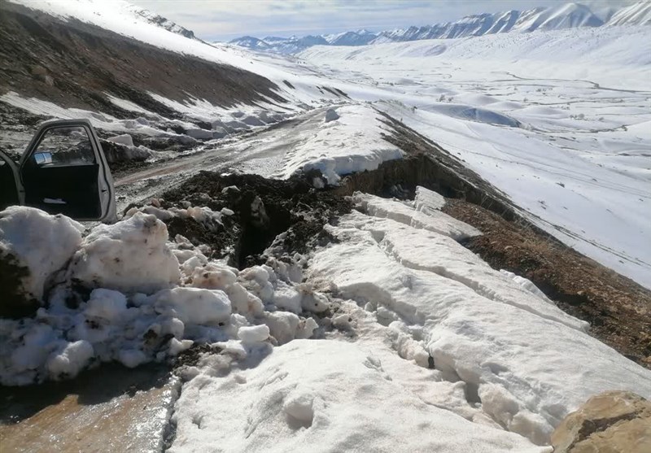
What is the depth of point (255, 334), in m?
4.785
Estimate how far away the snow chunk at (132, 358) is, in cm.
433.6
